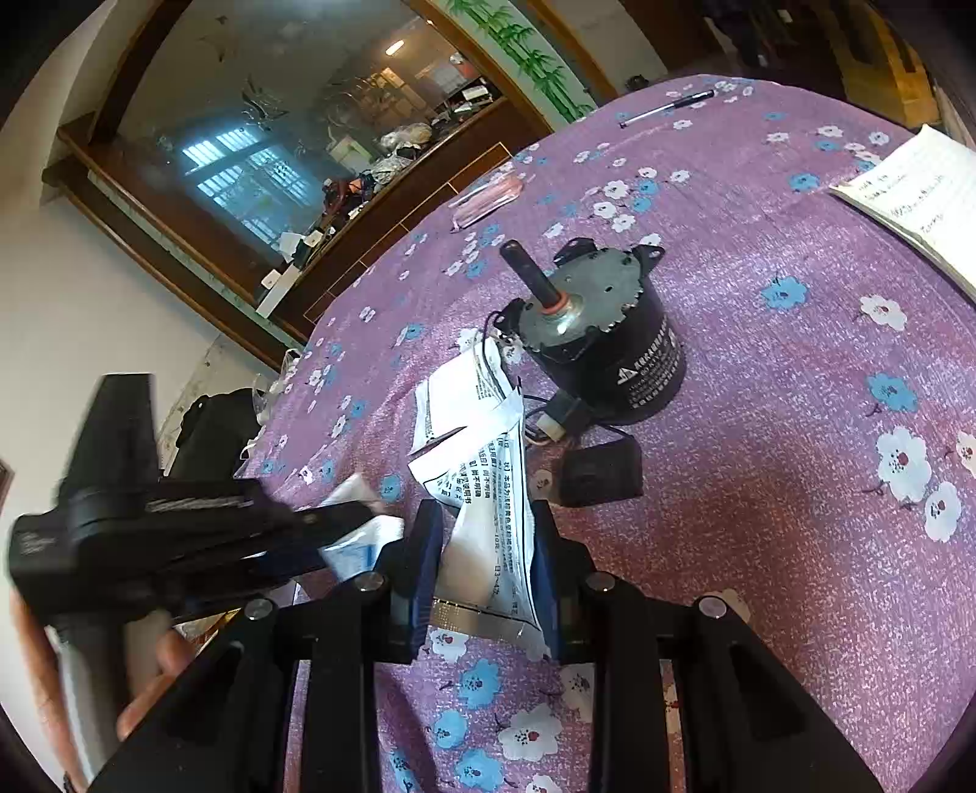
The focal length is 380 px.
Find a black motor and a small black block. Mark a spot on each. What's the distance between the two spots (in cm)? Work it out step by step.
Black motor: pixel (603, 341), depth ≈ 12.0 cm
Small black block: pixel (600, 472), depth ≈ 13.8 cm
Gap in the image plane ≈ 4.7 cm
Depth gap = 13.8 - 12.0 = 1.8 cm
Straight-line distance = sqrt(gap in the image plane^2 + depth gap^2) = sqrt(4.7^2 + 1.8^2) = 5.0 cm
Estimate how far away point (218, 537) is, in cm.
10.6
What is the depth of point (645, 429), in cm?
14.3
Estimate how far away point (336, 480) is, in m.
0.286
